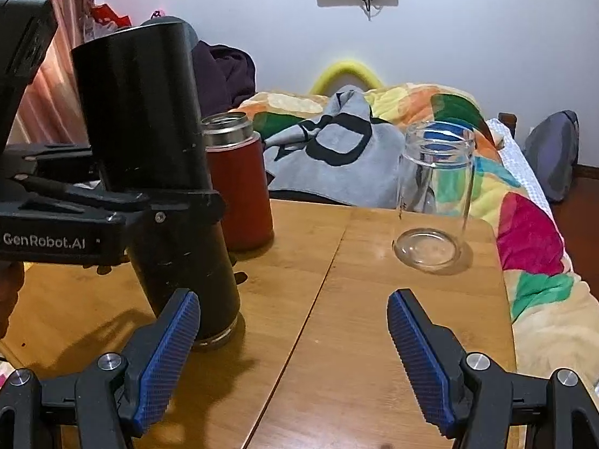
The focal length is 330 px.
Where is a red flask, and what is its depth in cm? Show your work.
Pixel: (239, 178)
Edges: (228, 112), (249, 251)
Apparent size = √((249 − 228)² + (251 − 112)²) = 141 px
Physical size ≈ 13.3 cm
Depth = focal length × physical size ÷ apparent size = 330 × 13.3 ÷ 141 = 31.1 cm
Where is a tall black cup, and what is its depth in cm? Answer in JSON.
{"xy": [158, 182], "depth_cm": 15.3}
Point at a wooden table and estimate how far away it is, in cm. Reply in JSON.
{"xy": [352, 393], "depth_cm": 18.3}
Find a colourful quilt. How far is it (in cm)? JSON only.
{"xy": [541, 242], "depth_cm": 40.9}
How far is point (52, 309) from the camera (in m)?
0.264
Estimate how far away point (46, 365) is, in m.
0.204
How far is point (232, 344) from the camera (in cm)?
22.5
